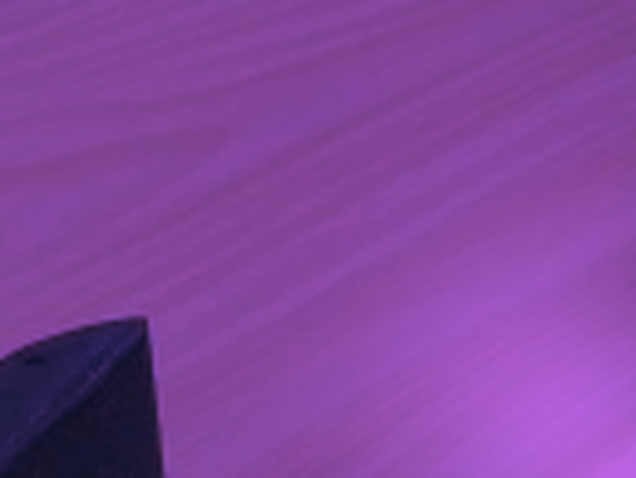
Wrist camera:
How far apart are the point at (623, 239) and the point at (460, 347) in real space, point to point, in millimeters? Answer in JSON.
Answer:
{"result_mm": 56}
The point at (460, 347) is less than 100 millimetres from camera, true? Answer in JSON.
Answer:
{"result": false}
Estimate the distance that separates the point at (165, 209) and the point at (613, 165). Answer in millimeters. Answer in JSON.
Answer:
{"result_mm": 112}
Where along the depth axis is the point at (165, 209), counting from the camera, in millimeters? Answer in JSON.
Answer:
{"result_mm": 253}
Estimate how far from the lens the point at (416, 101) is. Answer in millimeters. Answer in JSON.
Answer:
{"result_mm": 289}
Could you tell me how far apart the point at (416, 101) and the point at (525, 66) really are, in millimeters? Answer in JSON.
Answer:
{"result_mm": 39}
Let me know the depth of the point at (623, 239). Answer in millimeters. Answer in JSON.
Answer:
{"result_mm": 247}
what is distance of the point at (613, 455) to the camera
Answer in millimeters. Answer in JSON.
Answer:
{"result_mm": 199}
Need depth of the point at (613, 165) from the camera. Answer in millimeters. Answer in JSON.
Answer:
{"result_mm": 269}
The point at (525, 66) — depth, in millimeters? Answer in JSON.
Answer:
{"result_mm": 305}
